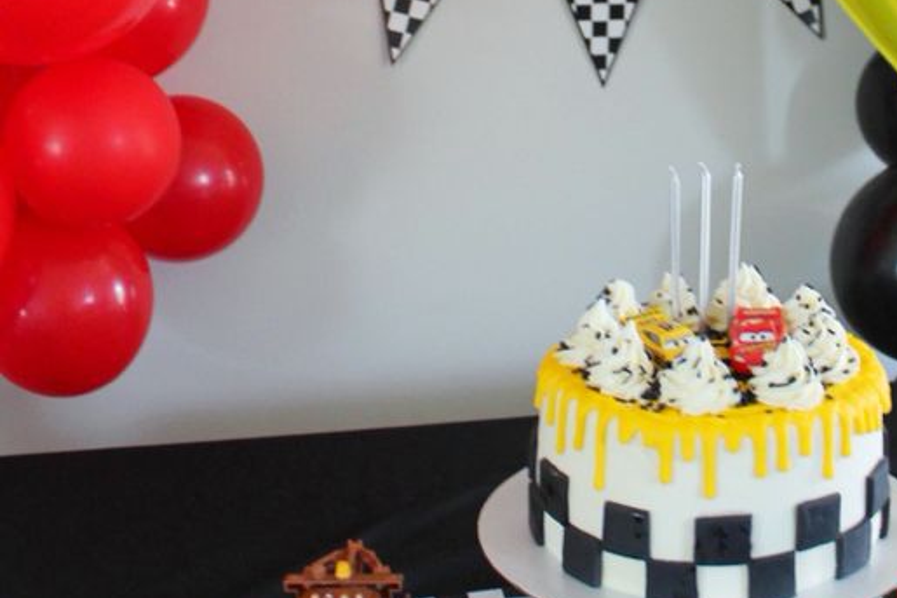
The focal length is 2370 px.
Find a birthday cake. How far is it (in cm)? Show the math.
Pixel: (709, 447)
Edge pixels: (533, 447), (883, 443)
Size in the image = √((883 − 533)² + (447 − 443)²) = 350 px
Physical size ≈ 25.5 cm
Distance from the camera = focal length × physical size / size in the image = 2370 × 25.5 / 350 = 172.7 cm
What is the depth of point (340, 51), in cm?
239.4
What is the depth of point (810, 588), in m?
1.715
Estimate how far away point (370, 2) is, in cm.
239.4
